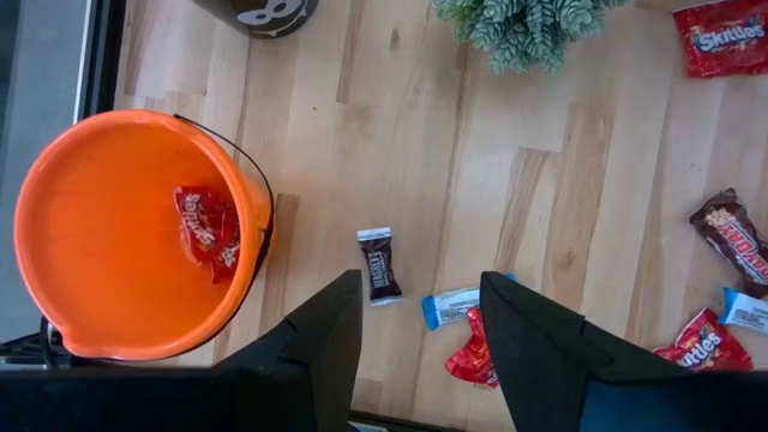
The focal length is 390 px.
up/down in my cam frame to face the orange bucket at pixel (132, 301)
down
Would the hand remain short of the red candy at pixel (721, 28) following a 640 millimetres forward move along its axis? True or false?
False.
Say how far the tool tip is from the red wrapper at pixel (708, 348). In mm, please. Digits only.
379
Tell me the sideways distance I'd have to cover to line up with the orange bucket at pixel (132, 301). In mm, please. Digits only. Count right as positive.
-211
